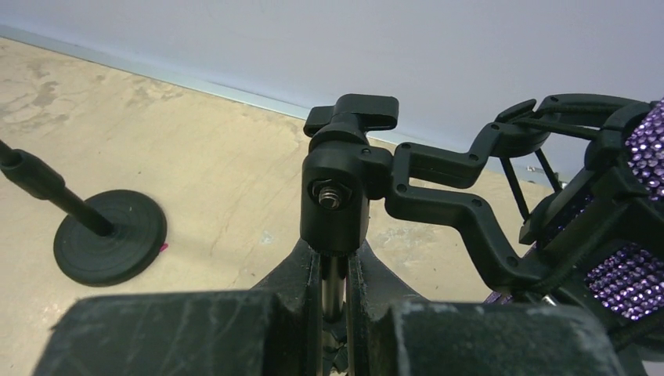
quick check: the point at [160, 258] or the point at [156, 55] closer to cam? Answer in a sentence.
When the point at [160, 258] and the point at [156, 55] are compared by distance to the camera, the closer is the point at [160, 258].
What distance separates the point at [150, 116] from the camera? Answer in a sentence.
In camera coordinates, the point at [150, 116] has a depth of 46.0cm.
Compare the depth of the point at [301, 30] and the point at [79, 21]. Which is farther? Answer in a sentence.
Comparing the point at [301, 30] with the point at [79, 21], the object at greater depth is the point at [79, 21].
